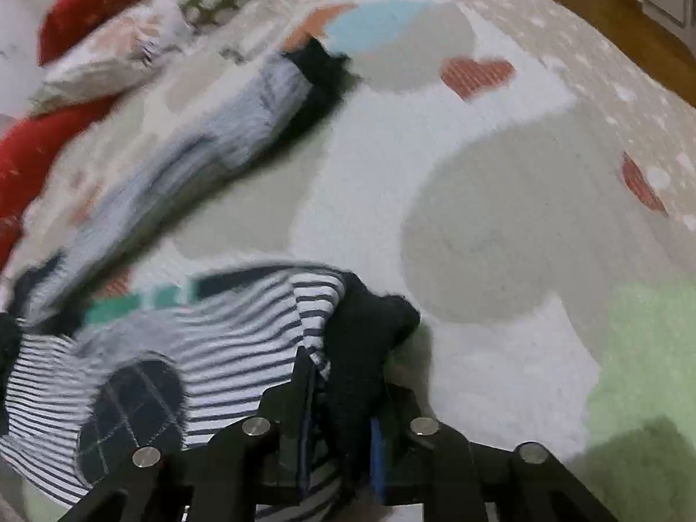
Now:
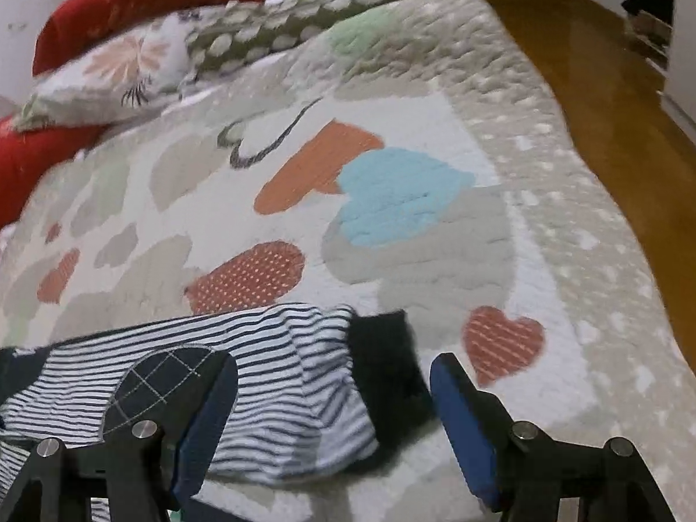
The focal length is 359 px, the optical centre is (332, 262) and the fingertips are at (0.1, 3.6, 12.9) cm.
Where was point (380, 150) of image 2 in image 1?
[357, 9]
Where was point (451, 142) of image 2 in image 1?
out of view
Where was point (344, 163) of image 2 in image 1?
[329, 24]
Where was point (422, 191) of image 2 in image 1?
[391, 17]
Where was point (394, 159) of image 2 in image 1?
[367, 9]
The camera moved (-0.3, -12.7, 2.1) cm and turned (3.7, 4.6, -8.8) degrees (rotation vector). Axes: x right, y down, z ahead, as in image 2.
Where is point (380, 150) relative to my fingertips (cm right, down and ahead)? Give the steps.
Match in image 1: (357, 9)
Lens distortion: too large to triangulate
Depth by eye ≈ 26.8 cm
Right of the camera ≈ 3.8 cm
Down from the camera ≈ -8.8 cm
Offset = (right, down, depth) - fingertips = (3.8, -8.8, 26.8) - (0.1, 3.6, 12.9) = (3.7, -12.4, 13.9) cm
Between the fingers? no
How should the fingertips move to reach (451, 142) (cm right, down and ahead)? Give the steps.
Match in image 1: out of view, so can't triangulate
Depth by eye ≈ 25.6 cm
Right of the camera ≈ 9.2 cm
Down from the camera ≈ -9.3 cm
Offset = (right, down, depth) - fingertips = (9.2, -9.3, 25.6) - (0.1, 3.6, 12.9) = (9.1, -12.9, 12.7) cm
Between the fingers? no
